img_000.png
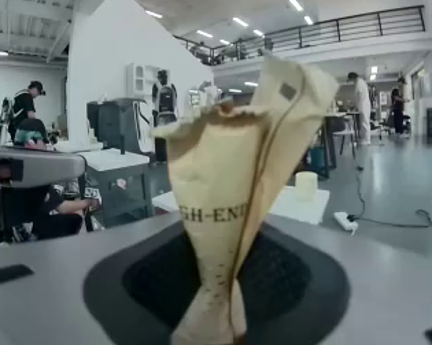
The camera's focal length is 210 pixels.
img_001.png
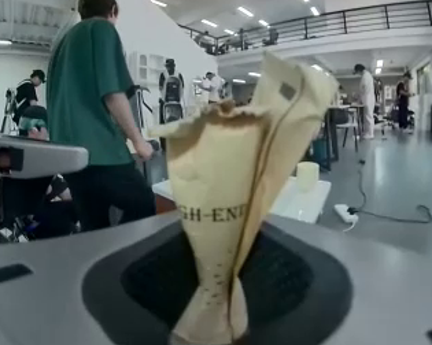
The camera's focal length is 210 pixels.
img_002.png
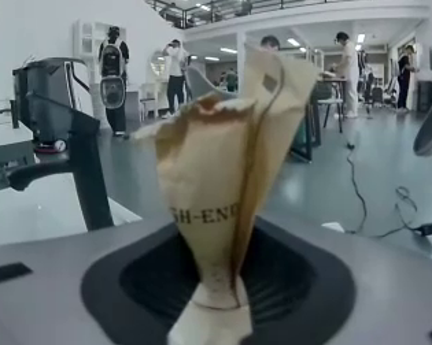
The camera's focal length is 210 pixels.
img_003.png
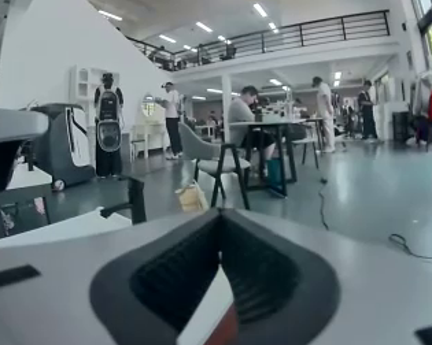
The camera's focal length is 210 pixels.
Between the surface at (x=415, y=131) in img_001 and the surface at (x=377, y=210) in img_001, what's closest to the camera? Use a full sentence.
Comparing the surface at (x=415, y=131) in img_001 and the surface at (x=377, y=210) in img_001, the smaller distance from the camera belongs to the surface at (x=377, y=210) in img_001.

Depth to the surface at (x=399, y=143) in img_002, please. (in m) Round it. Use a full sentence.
The range from the camera to the surface at (x=399, y=143) in img_002 is 1.9 m.

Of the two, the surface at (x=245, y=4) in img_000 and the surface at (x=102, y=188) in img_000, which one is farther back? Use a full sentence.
Of the surface at (x=245, y=4) in img_000 and the surface at (x=102, y=188) in img_000, the camera is farther from the surface at (x=245, y=4) in img_000.

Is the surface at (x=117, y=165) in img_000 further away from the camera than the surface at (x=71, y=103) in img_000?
No.

